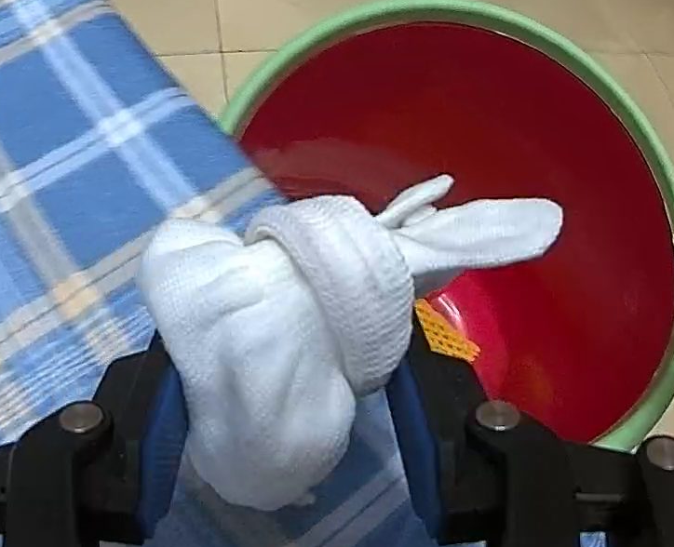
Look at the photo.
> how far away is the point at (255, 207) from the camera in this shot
around 19.0 cm
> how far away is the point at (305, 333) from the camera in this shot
around 10.0 cm
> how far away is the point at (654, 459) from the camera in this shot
around 7.1 cm
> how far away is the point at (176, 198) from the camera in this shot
around 18.7 cm
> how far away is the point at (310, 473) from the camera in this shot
around 10.4 cm
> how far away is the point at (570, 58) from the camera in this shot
around 27.7 cm
